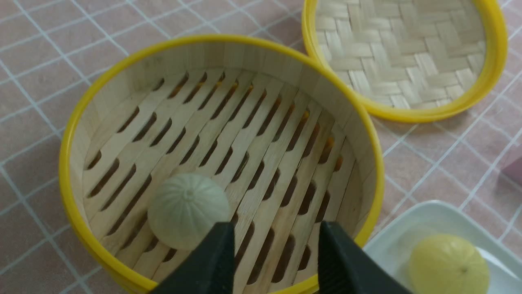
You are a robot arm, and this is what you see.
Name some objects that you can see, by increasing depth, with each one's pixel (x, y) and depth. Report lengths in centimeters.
- pale green dumpling: [185, 208]; 23.4 cm
- yellow dumpling: [441, 263]; 26.0 cm
- white plate: [391, 248]; 28.7 cm
- yellow bamboo steamer basket: [290, 148]; 31.4 cm
- woven bamboo steamer lid: [405, 61]; 41.3 cm

